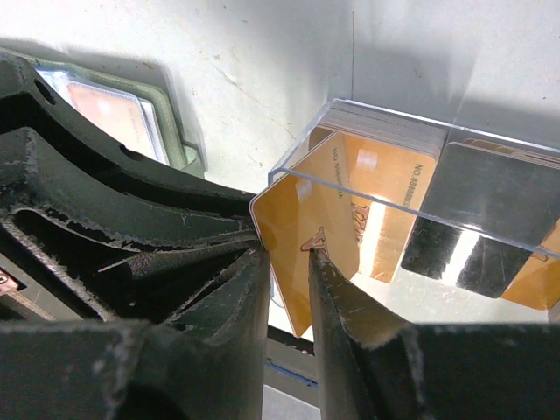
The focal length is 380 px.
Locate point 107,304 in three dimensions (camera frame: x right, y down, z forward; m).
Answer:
(-0.048, 0.027, 0.106)

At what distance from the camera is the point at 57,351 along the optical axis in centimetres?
3.3

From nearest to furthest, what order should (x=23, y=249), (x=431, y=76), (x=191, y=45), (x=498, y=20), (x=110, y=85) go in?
(x=23, y=249) < (x=498, y=20) < (x=431, y=76) < (x=191, y=45) < (x=110, y=85)

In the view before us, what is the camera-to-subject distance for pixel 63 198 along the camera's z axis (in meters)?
0.080

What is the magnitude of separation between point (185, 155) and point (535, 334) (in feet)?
0.771

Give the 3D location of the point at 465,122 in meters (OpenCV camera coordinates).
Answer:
(0.080, -0.038, 0.160)

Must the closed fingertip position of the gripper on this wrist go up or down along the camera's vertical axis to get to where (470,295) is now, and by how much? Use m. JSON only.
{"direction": "down", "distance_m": 0.034}

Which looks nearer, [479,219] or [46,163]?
[46,163]

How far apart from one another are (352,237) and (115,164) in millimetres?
117

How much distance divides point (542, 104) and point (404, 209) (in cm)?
6.6

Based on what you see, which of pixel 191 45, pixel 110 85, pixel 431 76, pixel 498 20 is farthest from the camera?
pixel 110 85

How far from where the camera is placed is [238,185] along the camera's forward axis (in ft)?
0.814

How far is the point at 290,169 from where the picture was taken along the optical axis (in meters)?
0.139

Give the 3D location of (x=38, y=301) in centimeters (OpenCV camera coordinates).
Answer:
(-5.6, 2.1, 8.7)

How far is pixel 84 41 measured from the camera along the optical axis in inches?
8.78

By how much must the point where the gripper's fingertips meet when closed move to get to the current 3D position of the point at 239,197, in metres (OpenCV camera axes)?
(-0.020, -0.023, 0.002)

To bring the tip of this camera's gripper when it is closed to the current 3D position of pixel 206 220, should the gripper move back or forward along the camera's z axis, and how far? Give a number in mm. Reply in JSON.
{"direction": "back", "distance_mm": 21}

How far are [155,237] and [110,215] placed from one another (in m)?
0.014

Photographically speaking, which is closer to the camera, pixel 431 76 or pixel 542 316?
pixel 431 76

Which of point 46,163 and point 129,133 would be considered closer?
point 46,163

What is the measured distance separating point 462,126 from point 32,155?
15.7 cm

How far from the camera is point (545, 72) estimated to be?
13.5 cm

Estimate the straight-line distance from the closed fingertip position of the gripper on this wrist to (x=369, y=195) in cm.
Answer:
4.8

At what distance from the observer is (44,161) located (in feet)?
0.265

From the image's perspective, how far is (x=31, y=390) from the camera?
3.1 cm

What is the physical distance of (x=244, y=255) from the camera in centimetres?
14.1

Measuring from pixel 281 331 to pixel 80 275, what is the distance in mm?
289
